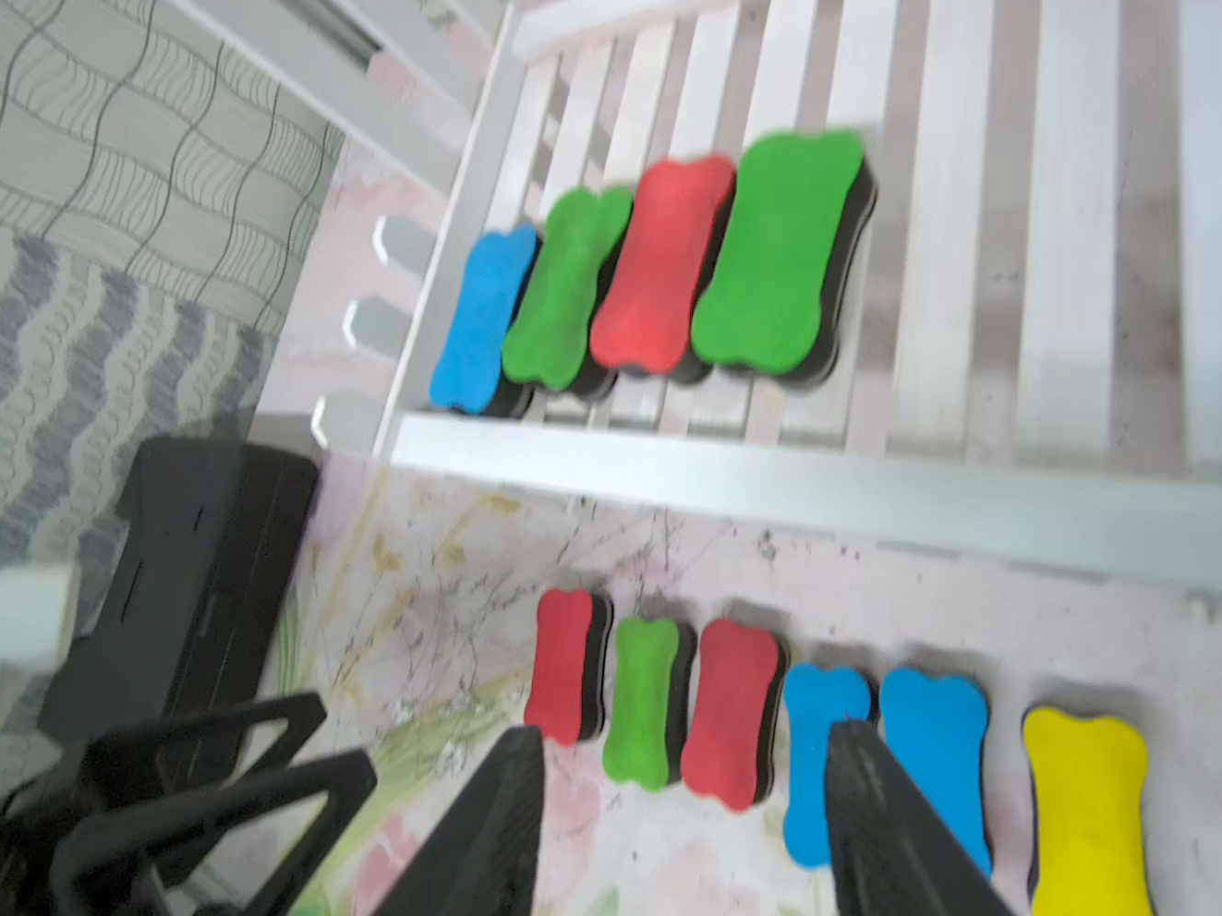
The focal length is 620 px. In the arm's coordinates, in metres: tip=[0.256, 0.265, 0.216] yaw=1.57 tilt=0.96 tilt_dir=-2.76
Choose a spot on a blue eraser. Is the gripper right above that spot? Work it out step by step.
Blue eraser: at (936, 711)
Spot straight below the gripper: (903, 714)
Offset right in the image ≈ 0.013 m
Offset up in the image ≈ 0.001 m
Image right, in the arm's axes = (cos(yaw), sin(yaw)) = (cos(1.57), sin(1.57)) = (0.001, 1.000)
Image up, in the arm's axes = (-sin(yaw), cos(yaw)) = (-1.000, 0.001)
Move = offset right × image right + offset up × image up = 0.013 × (0.001, 1.000) + 0.001 × (-1.000, 0.001) = (-0.001, 0.013) m
Goal = tip + move = (0.256, 0.265) + (-0.001, 0.013) = (0.255, 0.278) m
Distance to move = √((-0.001)² + 0.013²) = 0.013 m
Lined up (within 0.02 m)? 0.013 < 0.02, so yes
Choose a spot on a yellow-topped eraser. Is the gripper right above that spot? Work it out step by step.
Yellow-topped eraser: at (1089, 753)
Spot straight below the gripper: (903, 714)
Offset right in the image ≈ 0.061 m
Offset up in the image ≈ -0.010 m
Image right, in the arm's axes = (cos(yaw), sin(yaw)) = (cos(1.57), sin(1.57)) = (0.001, 1.000)
Image up, in the arm's axes = (-sin(yaw), cos(yaw)) = (-1.000, 0.001)
Move = offset right × image right + offset up × image up = 0.061 × (0.001, 1.000) + (-0.010) × (-1.000, 0.001) = (0.010, 0.061) m
Goal = tip + move = (0.256, 0.265) + (0.010, 0.061) = (0.266, 0.326) m
Distance to move = √(0.010² + 0.061²) = 0.062 m
Lined up (within 0.02 m)? 0.062 ≥ 0.02, so no
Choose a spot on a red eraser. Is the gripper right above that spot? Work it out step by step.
Red eraser: at (726, 762)
Spot straight below the gripper: (903, 714)
Offset right in the image ≈ -0.078 m
Offset up in the image ≈ -0.020 m
Image right, in the arm's axes = (cos(yaw), sin(yaw)) = (cos(1.57), sin(1.57)) = (0.001, 1.000)
Image up, in the arm's axes = (-sin(yaw), cos(yaw)) = (-1.000, 0.001)
Move = offset right × image right + offset up × image up = -0.078 × (0.001, 1.000) + (-0.020) × (-1.000, 0.001) = (0.020, -0.078) m
Goal = tip + move = (0.256, 0.265) + (0.020, -0.078) = (0.276, 0.187) m
Distance to move = √(0.020² + (-0.078)²) = 0.081 m
Lined up (within 0.02 m)? 0.081 ≥ 0.02, so no
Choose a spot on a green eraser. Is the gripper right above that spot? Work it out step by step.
Green eraser: at (585, 226)
Spot straight below the gripper: (903, 714)
Offset right in the image ≈ -0.065 m
Offset up in the image ≈ 0.148 m
Image right, in the arm's axes = (cos(yaw), sin(yaw)) = (cos(1.57), sin(1.57)) = (0.001, 1.000)
Image up, in the arm's axes = (-sin(yaw), cos(yaw)) = (-1.000, 0.001)
Move = offset right × image right + offset up × image up = -0.065 × (0.001, 1.000) + 0.148 × (-1.000, 0.001) = (-0.148, -0.065) m
Goal = tip + move = (0.256, 0.265) + (-0.148, -0.065) = (0.108, 0.200) m
Distance to move = √((-0.148)² + (-0.065)²) = 0.162 m
Lined up (within 0.02 m)? 0.162 ≥ 0.02, so no
